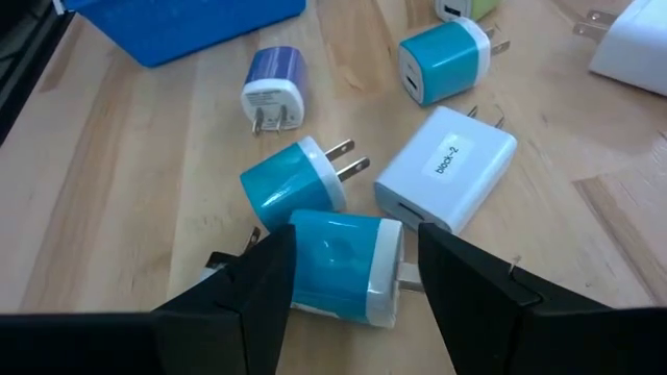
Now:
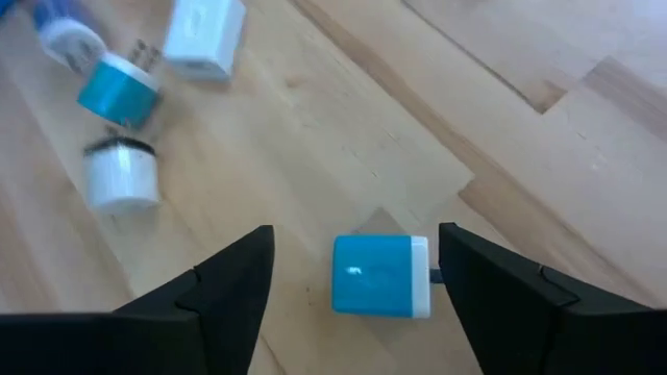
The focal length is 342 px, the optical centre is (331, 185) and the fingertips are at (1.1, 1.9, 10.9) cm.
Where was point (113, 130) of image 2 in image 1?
[257, 233]
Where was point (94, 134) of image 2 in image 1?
[235, 217]
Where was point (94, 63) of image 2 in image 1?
[285, 139]
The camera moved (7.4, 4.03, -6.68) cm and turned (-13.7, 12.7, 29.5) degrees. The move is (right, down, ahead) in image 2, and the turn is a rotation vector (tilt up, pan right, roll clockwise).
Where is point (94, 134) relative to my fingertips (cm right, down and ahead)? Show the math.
Match in image 1: (235, 217)
Lens distortion: small
With the camera's turn undone = (235, 217) rotated by (13.7, -12.7, -29.5) degrees = (161, 204)
Parallax in y = 204 - 134 = 70 px
Pixels from centre = 204 - 185 = 19 px
Depth = (focal length * move down - pixels from centre * move ahead) / parallax = (342 * 4.03 - 19 * (-6.68)) / 70 = (1378.26 - (-126.92)) / 70 = 1505.18 / 70 = 21.5 cm
Right of the camera ≈ -15.1 cm
Down from the camera ≈ -3.3 cm
From the fingertips = (right, down, depth) - fingertips = (-15.1, -3.3, 21.5) - (1.1, 1.9, 10.9) = (-16.2, -5.2, 10.6) cm
Between the fingers? no
